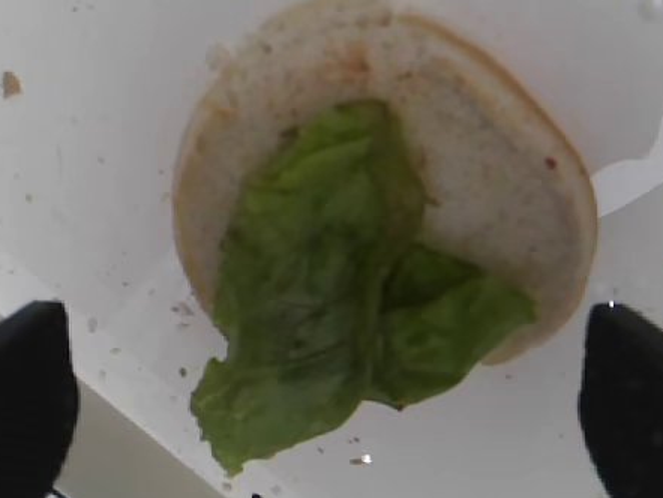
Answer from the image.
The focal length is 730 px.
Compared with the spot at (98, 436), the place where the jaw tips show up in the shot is higher.
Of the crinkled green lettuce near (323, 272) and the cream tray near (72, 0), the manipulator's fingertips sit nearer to the crinkled green lettuce.
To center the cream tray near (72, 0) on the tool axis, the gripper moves 0.055 m to the left and 0.048 m up.
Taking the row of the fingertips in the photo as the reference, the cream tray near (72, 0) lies above it.
